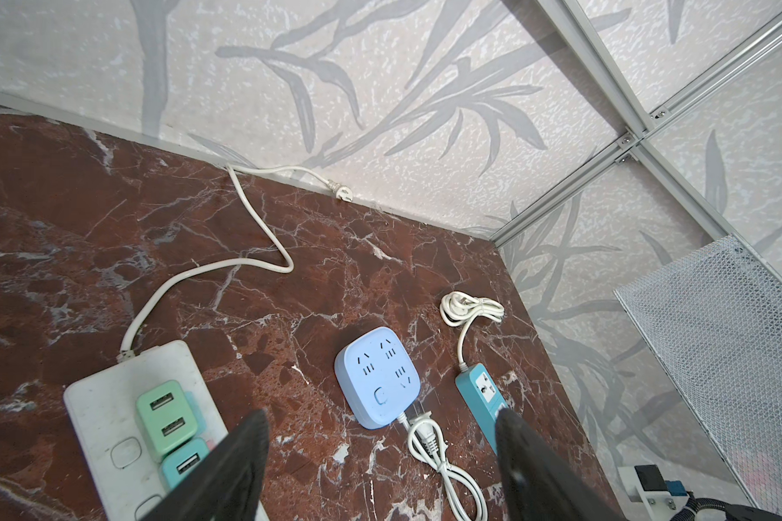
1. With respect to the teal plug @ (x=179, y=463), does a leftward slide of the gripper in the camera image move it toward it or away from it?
toward it
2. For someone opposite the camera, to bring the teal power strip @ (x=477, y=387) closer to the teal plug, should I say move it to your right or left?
right
